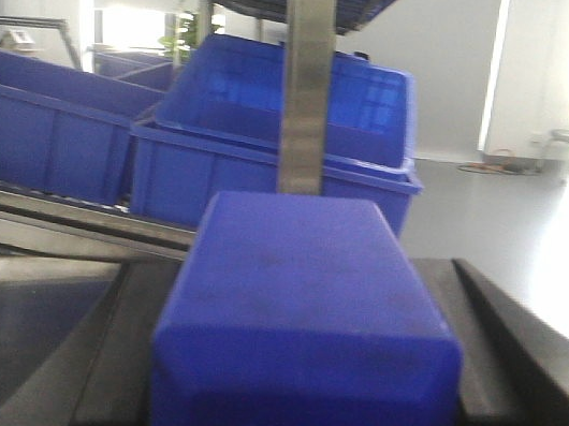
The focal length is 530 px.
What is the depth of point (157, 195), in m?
0.838
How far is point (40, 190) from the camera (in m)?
0.889
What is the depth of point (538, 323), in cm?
8.6
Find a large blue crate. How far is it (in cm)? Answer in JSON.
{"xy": [301, 322], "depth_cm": 7.2}
